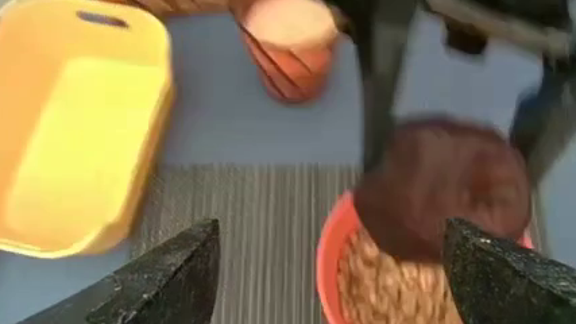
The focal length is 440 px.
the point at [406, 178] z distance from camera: 6.0in
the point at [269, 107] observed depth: 16.1in
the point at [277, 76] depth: 14.2in
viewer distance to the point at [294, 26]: 13.6in
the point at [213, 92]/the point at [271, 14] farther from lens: The point at [213, 92]
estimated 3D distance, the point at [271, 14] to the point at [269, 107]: 3.5in
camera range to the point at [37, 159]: 15.7in
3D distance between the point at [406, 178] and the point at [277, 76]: 8.9in
